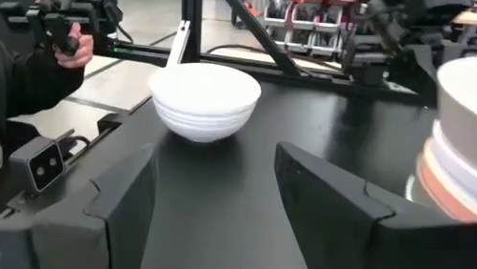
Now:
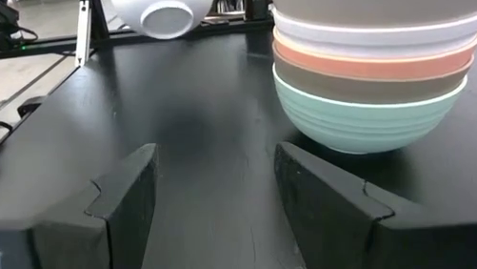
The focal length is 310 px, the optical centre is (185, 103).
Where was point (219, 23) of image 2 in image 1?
[321, 77]
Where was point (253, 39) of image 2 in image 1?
[356, 108]
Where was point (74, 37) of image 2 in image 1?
[166, 52]
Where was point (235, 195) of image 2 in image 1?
out of view
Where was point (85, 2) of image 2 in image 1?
[186, 22]
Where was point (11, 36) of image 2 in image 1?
[108, 35]
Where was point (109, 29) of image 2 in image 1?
[201, 51]
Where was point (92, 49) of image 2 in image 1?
hidden
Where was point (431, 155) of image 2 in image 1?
out of view
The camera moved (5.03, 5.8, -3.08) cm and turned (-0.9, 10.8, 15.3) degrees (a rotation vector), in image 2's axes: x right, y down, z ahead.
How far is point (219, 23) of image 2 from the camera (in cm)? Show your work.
In image 1: (321, 77)
Lens distortion: small
Corrected for the turn = (321, 77) rotated by (0.9, -10.8, -15.3) degrees = (245, 48)
Disparity in x = 245 - 219 = 26 px
Pixels from centre = 245 - 185 = 60 px
Depth = (focal length * move right - pixels from centre * move ahead) / disparity = (310 * 5.03 - 60 * (-3.08)) / 26 = (1559.3 - (-184.8)) / 26 = 1744.1 / 26 = 67.1 cm
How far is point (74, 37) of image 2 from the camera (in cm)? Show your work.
In image 1: (166, 52)
Lens distortion: small
Corrected for the turn = (166, 52) rotated by (0.9, -10.8, -15.3) degrees = (92, 60)
Disparity in y = 60 - 37 = 23 px
Pixels from centre = 60 - 103 = -43 px
Depth = (focal length * move down - pixels from centre * move ahead) / disparity = (310 * 5.8 - (-43) * (-3.08)) / 23 = (1798 - 132.44) / 23 = 1665.56 / 23 = 72.4 cm
